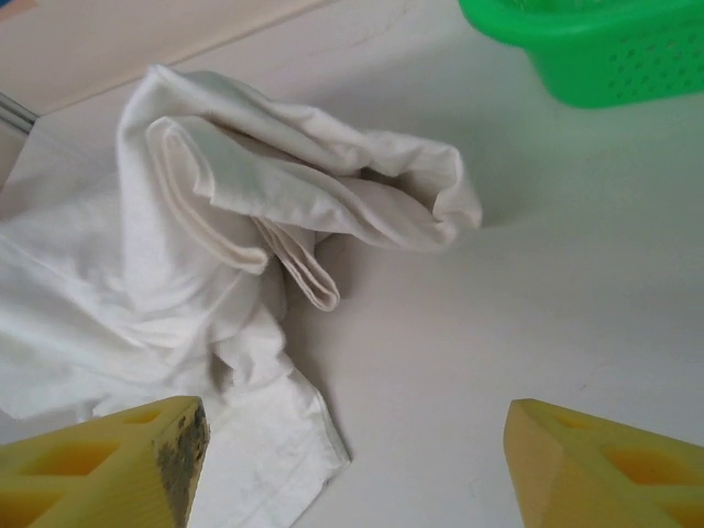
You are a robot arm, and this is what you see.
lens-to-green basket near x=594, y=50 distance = 20 cm.
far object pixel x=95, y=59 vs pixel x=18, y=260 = Pixel x=95, y=59.
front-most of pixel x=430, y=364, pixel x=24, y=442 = Pixel x=24, y=442.
